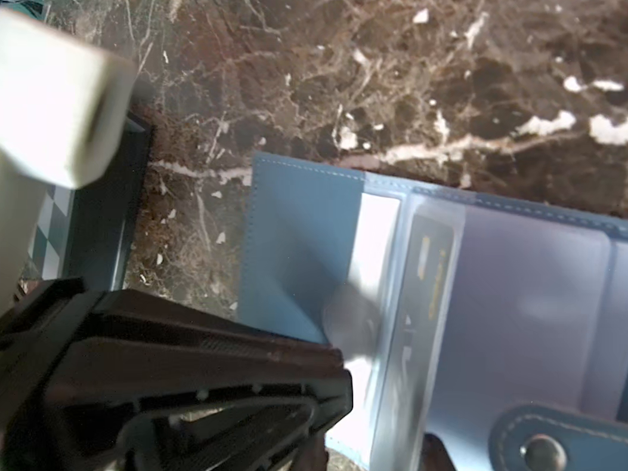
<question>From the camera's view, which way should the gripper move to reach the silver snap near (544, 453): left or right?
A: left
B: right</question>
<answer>B</answer>
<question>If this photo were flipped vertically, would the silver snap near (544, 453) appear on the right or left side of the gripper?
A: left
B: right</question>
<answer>B</answer>
